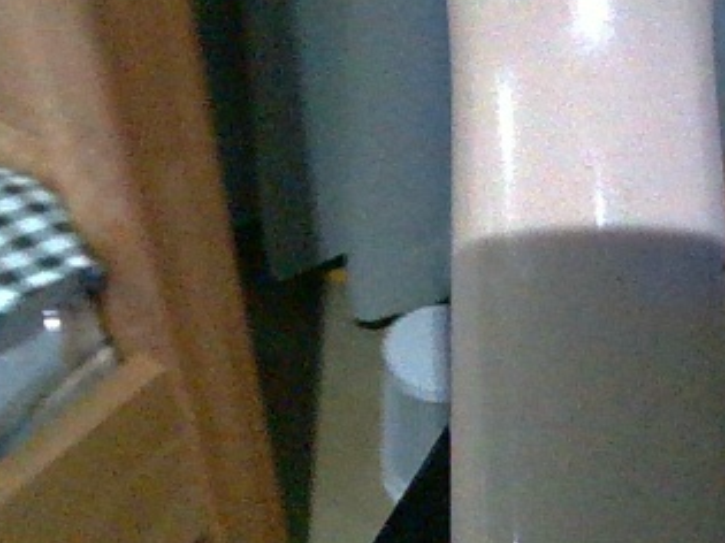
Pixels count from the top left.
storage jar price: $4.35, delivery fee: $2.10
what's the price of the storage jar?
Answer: it's $4.35
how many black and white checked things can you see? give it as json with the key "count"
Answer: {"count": 1}
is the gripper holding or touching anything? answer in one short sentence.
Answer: i can't see the gripper clearly enough to say whether it's holding or touching anything.
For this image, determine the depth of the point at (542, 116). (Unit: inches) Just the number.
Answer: 2.9
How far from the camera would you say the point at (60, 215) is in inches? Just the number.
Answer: 17.4
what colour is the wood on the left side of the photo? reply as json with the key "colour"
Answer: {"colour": "brown"}
